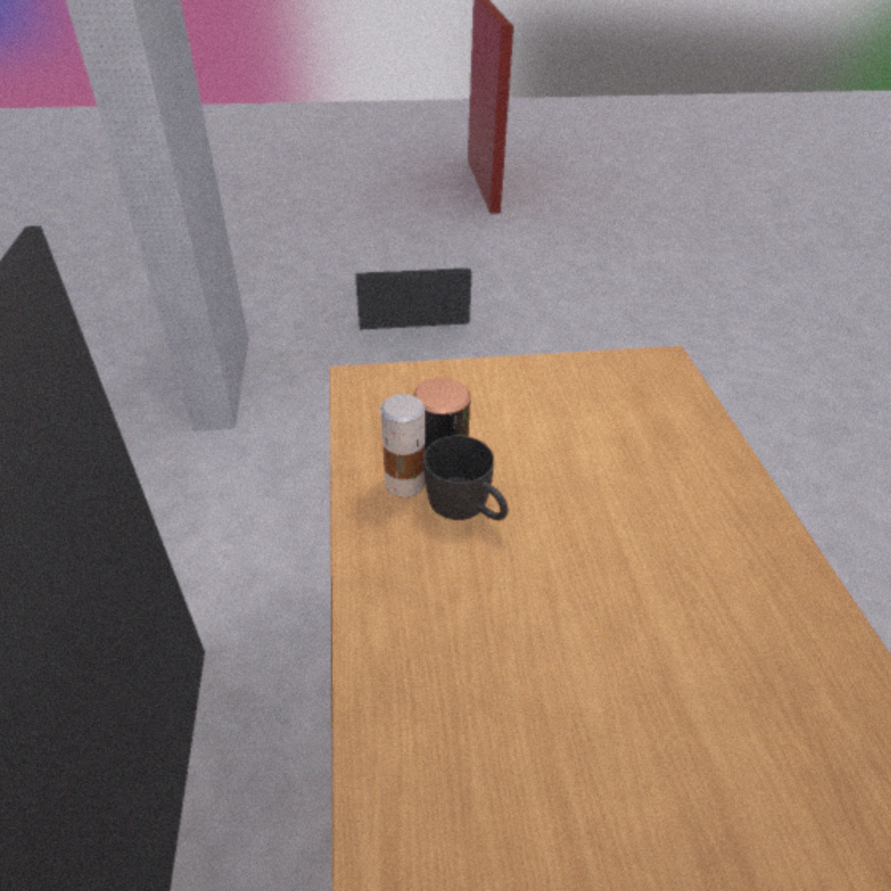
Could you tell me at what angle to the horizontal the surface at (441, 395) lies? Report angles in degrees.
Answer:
0
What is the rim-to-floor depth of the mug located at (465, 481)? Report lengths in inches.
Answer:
3
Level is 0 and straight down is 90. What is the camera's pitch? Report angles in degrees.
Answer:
42
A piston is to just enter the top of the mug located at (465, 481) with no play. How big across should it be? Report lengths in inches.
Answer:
3
